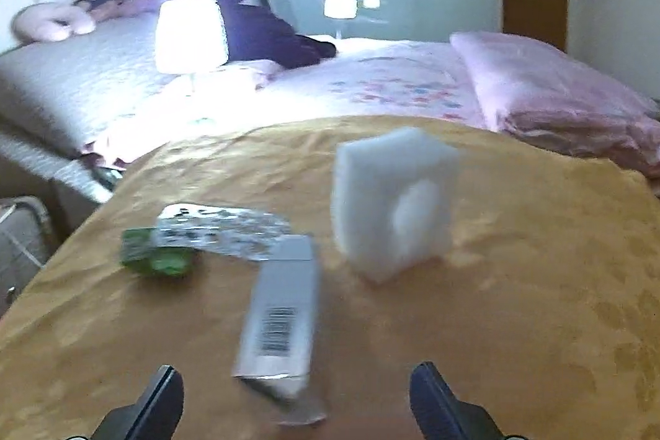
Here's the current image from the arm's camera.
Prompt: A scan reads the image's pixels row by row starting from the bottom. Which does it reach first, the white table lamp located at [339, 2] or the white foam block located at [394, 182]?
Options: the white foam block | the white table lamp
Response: the white foam block

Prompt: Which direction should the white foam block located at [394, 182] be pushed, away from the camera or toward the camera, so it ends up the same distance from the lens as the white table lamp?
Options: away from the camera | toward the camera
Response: away from the camera

